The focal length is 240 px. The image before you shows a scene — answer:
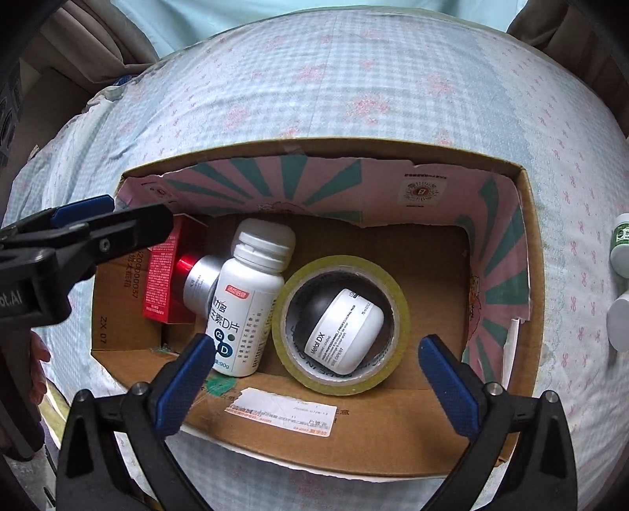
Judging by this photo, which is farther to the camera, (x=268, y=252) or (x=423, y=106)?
(x=423, y=106)

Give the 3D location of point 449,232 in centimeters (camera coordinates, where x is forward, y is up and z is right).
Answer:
(18.0, 3.1, 11.4)

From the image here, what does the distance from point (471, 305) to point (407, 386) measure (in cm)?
8.2

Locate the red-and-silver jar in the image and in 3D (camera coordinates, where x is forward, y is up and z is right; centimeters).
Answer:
(196, 272), at (17.3, -0.3, -9.3)

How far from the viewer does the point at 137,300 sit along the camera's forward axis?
0.191 m

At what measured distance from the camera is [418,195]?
0.141 meters

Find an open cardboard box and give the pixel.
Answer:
[393,428]

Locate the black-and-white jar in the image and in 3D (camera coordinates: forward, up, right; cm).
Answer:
[342, 328], at (14.2, -3.6, 1.7)

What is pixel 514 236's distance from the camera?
10.1 cm

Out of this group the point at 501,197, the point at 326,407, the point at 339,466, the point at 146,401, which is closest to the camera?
the point at 146,401

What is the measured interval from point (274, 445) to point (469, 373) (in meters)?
0.099

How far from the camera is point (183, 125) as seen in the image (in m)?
0.287

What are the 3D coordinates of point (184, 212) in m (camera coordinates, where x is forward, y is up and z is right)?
(0.219, 0.059, -0.134)

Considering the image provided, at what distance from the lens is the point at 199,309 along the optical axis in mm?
174

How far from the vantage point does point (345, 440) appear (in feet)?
0.348

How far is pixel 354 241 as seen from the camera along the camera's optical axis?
0.197m

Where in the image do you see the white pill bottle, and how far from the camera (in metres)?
(246,302), 0.154 metres

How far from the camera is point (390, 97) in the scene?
0.215m

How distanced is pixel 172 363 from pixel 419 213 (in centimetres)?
17.8

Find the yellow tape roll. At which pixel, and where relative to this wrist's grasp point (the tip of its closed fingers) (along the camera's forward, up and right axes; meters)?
(339,379), offset (0.022, -0.039, 0.016)

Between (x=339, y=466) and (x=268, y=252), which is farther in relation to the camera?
(x=268, y=252)

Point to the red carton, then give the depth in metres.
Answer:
(165, 275), 0.191 metres

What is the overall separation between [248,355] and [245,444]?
74mm
